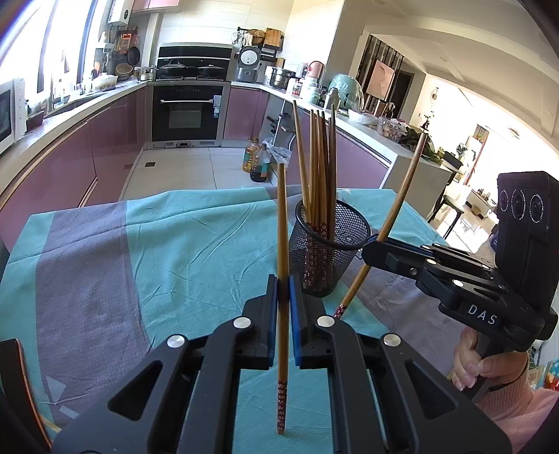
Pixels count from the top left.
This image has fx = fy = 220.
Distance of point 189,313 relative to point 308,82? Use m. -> 1.917 meters.
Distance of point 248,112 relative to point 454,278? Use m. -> 2.467 meters.
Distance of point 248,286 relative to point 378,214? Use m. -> 0.343 meters.
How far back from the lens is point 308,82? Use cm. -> 155.2 centimeters.
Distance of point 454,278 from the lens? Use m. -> 0.092 meters.
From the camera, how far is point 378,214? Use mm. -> 449 millimeters.
